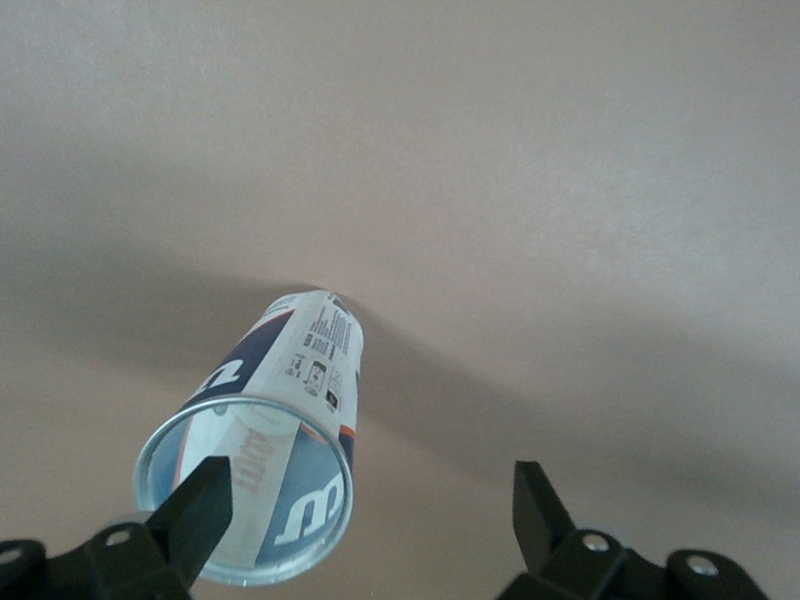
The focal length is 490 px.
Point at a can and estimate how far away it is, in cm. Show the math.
Pixel: (276, 406)
Edge pixels: (206, 379), (350, 510)
Size in the image = √((350 − 206)² + (510 − 379)²) = 195 px
True size ≈ 8.2 cm
Distance from the camera = focal length × true size ÷ size in the image = 490 × 8.2 ÷ 195 = 20.6 cm
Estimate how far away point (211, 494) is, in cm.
13.7
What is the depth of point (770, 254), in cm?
37.9
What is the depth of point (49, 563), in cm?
10.6
